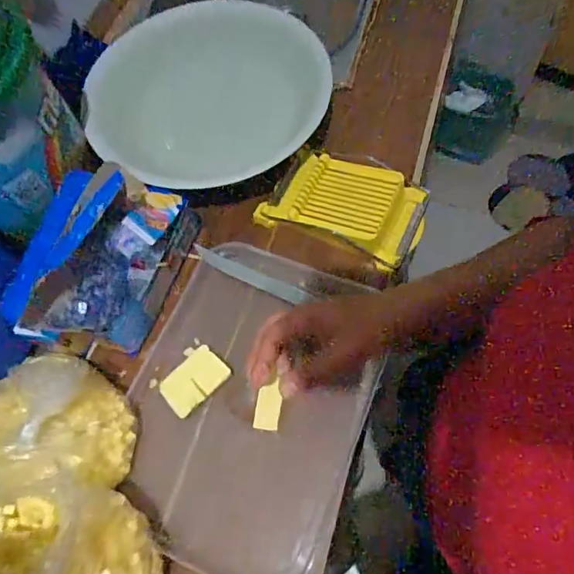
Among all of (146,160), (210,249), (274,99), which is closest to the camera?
(210,249)

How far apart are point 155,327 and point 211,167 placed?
1.522 feet

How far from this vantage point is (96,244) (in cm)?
51.5

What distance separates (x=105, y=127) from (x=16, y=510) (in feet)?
1.99

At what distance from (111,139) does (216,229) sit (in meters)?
0.39

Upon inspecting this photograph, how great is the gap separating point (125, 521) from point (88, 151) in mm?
381

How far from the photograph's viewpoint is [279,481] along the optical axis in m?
0.50

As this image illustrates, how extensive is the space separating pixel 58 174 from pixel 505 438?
20.18 inches

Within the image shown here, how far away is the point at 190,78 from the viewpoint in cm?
77.8

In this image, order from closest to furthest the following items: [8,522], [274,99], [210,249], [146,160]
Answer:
1. [8,522]
2. [210,249]
3. [274,99]
4. [146,160]

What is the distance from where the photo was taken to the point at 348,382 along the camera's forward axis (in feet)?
1.64

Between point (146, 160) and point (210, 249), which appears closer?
point (210, 249)

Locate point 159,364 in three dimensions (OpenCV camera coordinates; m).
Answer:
(-0.138, 0.082, 0.547)

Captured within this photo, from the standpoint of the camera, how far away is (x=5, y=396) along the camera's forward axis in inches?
19.76

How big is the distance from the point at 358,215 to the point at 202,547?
0.38m

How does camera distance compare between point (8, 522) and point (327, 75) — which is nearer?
point (8, 522)

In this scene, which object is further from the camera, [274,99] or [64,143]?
[274,99]

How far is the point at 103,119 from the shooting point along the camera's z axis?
81.7 cm

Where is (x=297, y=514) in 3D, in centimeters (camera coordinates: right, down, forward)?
(1.1, 21.6, 48.2)

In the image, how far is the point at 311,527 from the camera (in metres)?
0.48

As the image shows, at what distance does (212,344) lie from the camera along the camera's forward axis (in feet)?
1.81

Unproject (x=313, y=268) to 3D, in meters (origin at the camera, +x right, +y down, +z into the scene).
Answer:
(0.033, -0.023, 0.568)

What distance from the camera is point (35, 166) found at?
511 mm
